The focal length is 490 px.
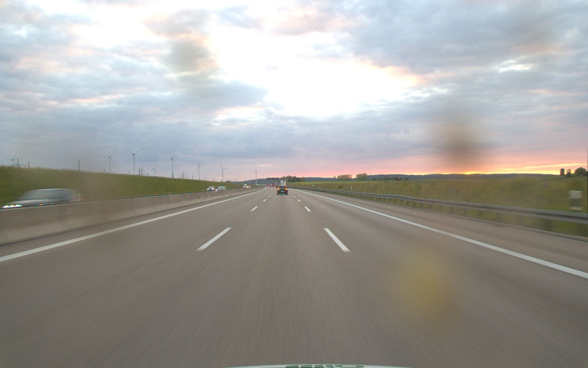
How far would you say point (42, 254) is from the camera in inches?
431

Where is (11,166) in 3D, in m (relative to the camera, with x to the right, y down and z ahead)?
(-36.60, -1.76, 62.92)

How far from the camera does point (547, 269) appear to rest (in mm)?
9257

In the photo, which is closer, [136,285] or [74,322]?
[74,322]

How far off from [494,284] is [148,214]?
771 inches

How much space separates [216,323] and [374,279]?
11.0 feet

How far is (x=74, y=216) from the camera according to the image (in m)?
16.2

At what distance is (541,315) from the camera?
236 inches

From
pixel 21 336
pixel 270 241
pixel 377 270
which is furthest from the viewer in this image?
pixel 270 241

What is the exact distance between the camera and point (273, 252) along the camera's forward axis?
37.6 feet

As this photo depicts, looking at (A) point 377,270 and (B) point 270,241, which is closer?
(A) point 377,270

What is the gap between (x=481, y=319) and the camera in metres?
5.85

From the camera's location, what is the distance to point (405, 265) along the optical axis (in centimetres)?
977

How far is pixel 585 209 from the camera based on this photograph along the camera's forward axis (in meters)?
17.3

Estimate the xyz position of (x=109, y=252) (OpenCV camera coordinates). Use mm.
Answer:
(-4321, 1564, 11310)

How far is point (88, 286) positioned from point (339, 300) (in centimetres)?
387

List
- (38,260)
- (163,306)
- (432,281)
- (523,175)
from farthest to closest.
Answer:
(523,175), (38,260), (432,281), (163,306)

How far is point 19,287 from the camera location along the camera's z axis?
7472mm

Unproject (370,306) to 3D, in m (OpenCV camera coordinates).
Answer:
(0.93, 1.54, 6.40)

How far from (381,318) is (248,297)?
6.59ft

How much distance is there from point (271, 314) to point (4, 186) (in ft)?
186

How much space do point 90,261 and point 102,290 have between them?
9.69 feet

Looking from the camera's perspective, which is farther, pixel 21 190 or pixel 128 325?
pixel 21 190
